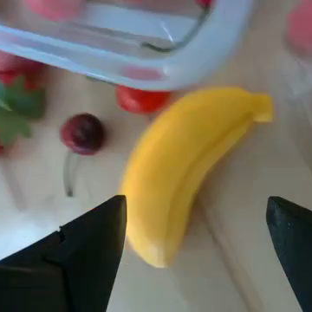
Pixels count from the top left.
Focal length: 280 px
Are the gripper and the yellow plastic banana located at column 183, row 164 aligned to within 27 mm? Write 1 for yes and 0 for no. 1
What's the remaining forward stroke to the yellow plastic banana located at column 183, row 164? 0.011 m
